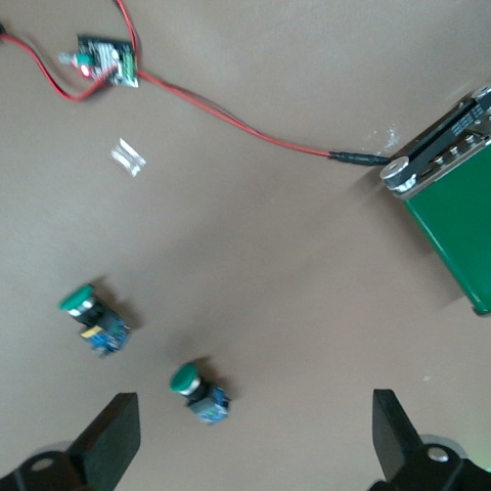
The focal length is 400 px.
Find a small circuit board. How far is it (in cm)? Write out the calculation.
Position in the image: (99, 55)
Opposite edges: (61, 54), (135, 65)
Size in the image = √((135 - 61)² + (65 - 54)²) = 75 px
Actual size ≈ 6.8 cm
Distance from the camera = focal length × actual size / size in the image = 400 × 6.8 / 75 = 36.3 cm
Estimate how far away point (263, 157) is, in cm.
38.9
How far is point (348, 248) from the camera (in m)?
0.430
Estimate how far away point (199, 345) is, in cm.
48.1
